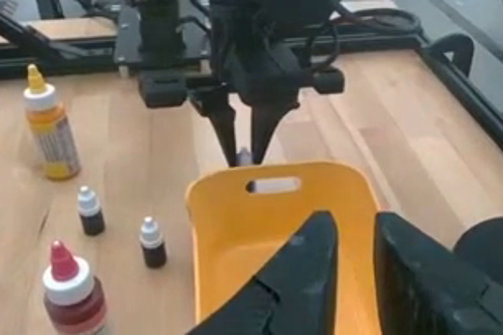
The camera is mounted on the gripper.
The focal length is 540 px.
### With the gripper fingers opening to 0.088 metres, is the bottle at (47, 116) too wide to fit between them? Reply YES or NO.
NO

### Is it left or right that the bottle at (47, 116) needs to move in order to be horizontally centred in the image?
right

